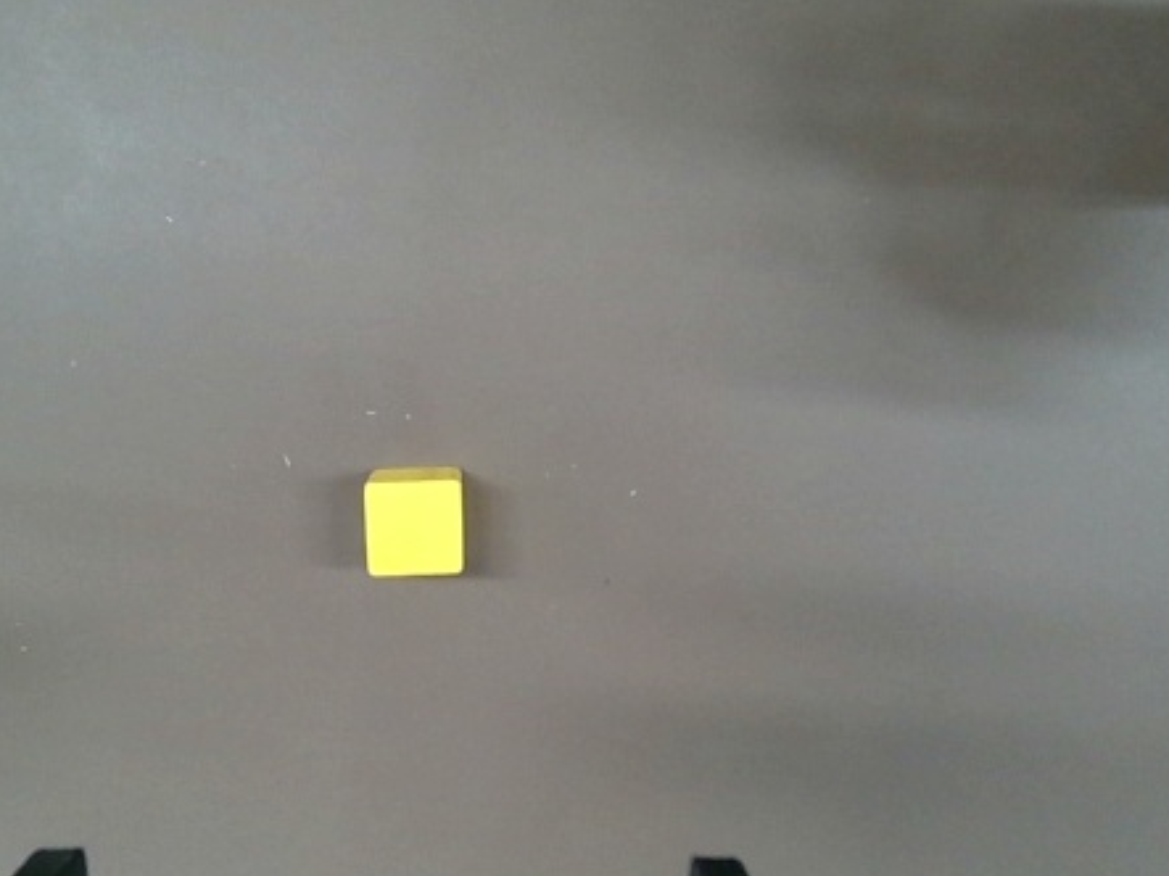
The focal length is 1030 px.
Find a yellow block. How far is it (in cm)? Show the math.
Pixel: (415, 505)
Edge pixels: (414, 468), (414, 573)
Size in pixels = 573 - 468 = 105 px
True size: about 5.5 cm
Depth = focal length * true size / size in pixels = 1030 * 5.5 / 105 = 54.0 cm
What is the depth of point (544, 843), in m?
0.602
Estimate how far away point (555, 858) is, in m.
0.604
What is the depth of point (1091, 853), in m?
0.594
